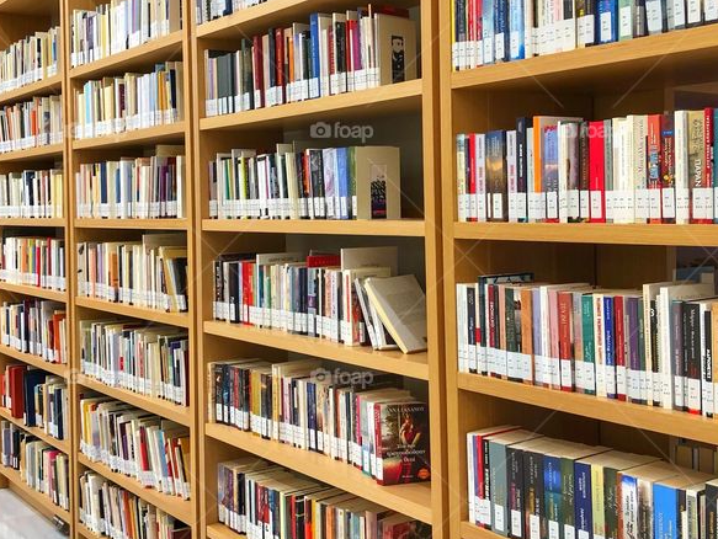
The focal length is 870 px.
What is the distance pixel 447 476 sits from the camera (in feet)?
7.25

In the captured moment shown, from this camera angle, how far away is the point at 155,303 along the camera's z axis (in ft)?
11.4

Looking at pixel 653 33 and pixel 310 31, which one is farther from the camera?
pixel 310 31

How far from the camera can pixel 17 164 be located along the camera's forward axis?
5.13m

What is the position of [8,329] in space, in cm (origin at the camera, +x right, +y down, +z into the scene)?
(-203, 35, 497)

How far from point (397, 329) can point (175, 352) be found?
129 centimetres

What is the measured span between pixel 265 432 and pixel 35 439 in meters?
2.44

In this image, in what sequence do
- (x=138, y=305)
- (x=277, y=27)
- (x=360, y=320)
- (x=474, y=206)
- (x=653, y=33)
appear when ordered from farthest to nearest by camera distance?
(x=138, y=305) → (x=277, y=27) → (x=360, y=320) → (x=474, y=206) → (x=653, y=33)

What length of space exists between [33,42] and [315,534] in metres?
3.12

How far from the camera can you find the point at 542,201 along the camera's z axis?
77.3 inches

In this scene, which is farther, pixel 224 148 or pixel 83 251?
pixel 83 251

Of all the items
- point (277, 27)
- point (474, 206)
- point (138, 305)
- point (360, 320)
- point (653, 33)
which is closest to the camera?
point (653, 33)

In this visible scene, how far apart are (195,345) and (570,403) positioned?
1.66m

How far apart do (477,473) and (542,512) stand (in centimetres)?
20

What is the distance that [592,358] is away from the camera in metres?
1.89

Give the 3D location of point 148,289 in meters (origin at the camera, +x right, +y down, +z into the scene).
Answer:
(-0.86, 0.08, 3.53)

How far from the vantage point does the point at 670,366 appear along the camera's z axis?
1749 mm

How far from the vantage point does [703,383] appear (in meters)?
1.70

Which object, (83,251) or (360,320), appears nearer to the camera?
(360,320)

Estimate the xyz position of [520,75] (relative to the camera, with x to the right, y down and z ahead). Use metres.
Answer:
(0.36, -0.44, 1.94)

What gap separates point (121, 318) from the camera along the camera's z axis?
4220 mm

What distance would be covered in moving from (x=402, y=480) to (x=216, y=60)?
1.55 m

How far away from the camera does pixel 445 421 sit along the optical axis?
220cm
